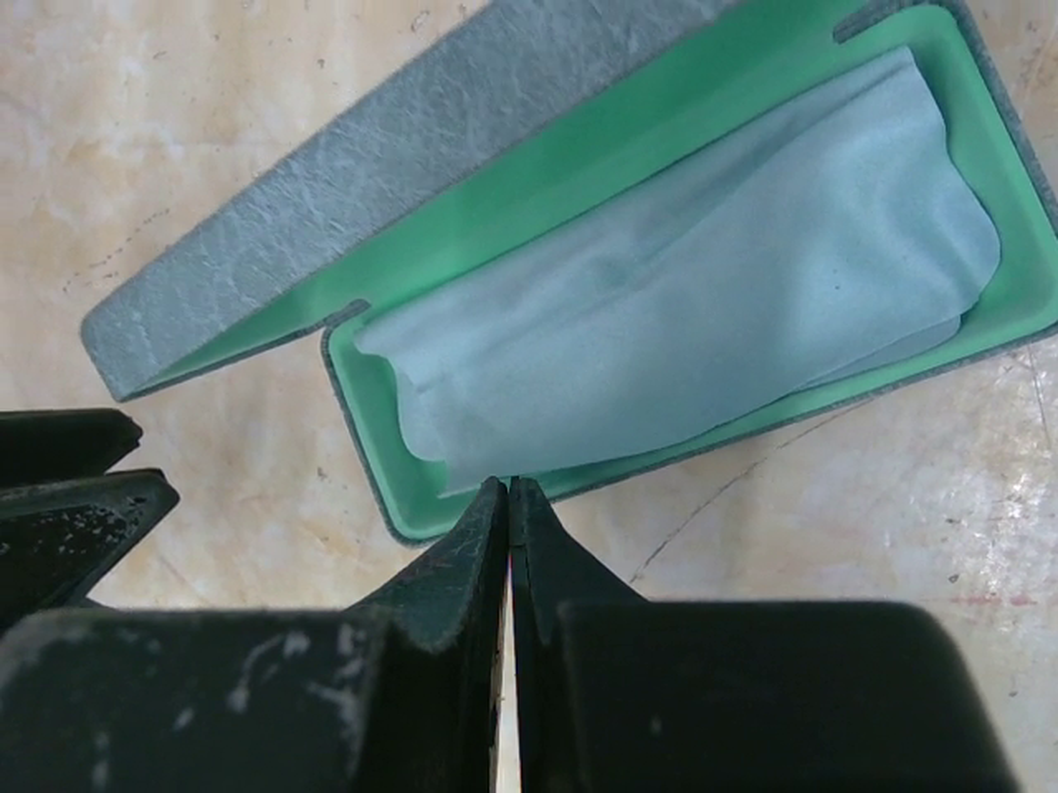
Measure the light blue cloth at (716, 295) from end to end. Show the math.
True size: about 14.2 cm
Edges: (411, 448), (958, 175)
Size in the image = sqrt((958 - 411)^2 + (448 - 175)^2) = 611 px
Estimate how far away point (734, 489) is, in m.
0.155
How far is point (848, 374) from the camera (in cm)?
12.9
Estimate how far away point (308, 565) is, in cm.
21.5
